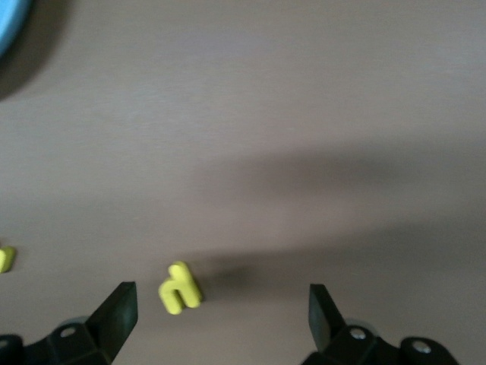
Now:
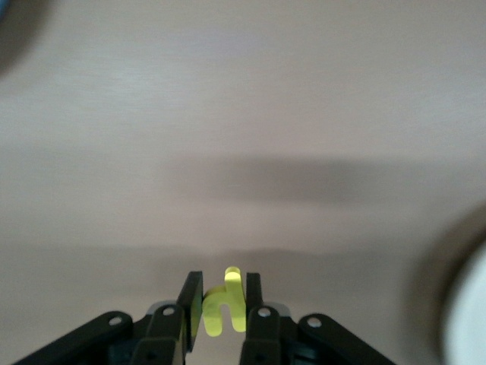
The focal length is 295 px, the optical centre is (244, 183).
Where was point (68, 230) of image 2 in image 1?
[131, 212]
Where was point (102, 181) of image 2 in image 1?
[155, 154]
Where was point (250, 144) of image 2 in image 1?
[301, 80]
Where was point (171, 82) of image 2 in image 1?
[206, 34]
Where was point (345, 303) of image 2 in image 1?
[443, 239]
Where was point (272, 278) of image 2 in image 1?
[353, 225]
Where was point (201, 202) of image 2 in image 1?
[261, 155]
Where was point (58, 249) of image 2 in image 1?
[124, 233]
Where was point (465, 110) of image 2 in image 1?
out of view
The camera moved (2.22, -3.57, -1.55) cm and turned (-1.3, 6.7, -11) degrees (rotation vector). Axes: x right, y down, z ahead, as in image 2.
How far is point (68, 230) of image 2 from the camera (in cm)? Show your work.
In image 1: (131, 212)
Lens distortion: small
With the camera's turn undone = (131, 212) rotated by (1.3, -6.7, 11) degrees = (87, 180)
Parallax in y = 180 - 230 = -50 px
Pixels from centre = 180 - 183 = -3 px
Depth = (focal length * move down - pixels from centre * move ahead) / parallax = (295 * (-3.57) - (-3) * (-1.55)) / (-50) = (-1053.15 - 4.65) / (-50) = -1057.8 / (-50) = 21.2 cm
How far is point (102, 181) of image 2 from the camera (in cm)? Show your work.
In image 1: (155, 154)
Lens distortion: small
With the camera's turn undone = (155, 154) rotated by (1.3, -6.7, 11) degrees = (124, 125)
Parallax in y = 125 - 181 = -56 px
Pixels from centre = 125 - 183 = -58 px
Depth = (focal length * move down - pixels from centre * move ahead) / parallax = (295 * (-3.57) - (-58) * (-1.55)) / (-56) = (-1053.15 - 89.9) / (-56) = -1143.05 / (-56) = 20.4 cm
